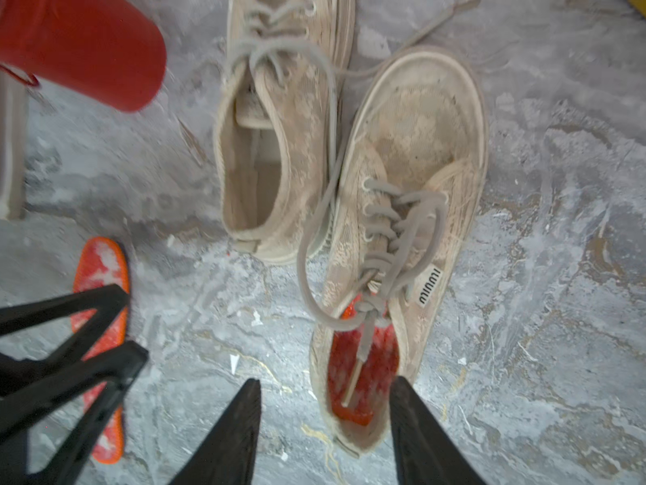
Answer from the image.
the depth at pixel (283, 91)? (Unit: centimetres) Return JSON.
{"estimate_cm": 17.0}
Compute the depth of the orange-red insole at pixel (370, 365) in camera coordinates. (Unit: centimetres) Return JSON.
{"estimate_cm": 16.7}
What depth does the camera see pixel (333, 91) at? (Unit: centimetres) Return JSON.
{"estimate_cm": 18.0}
Camera-to-pixel (298, 377) range? (Unit: centimetres) Return JSON.
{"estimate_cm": 25.5}
Tell me the distance between pixel (22, 369) and the orange-red insole at pixel (370, 365). (Unit: centimetres) Return JSON.
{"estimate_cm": 18.4}
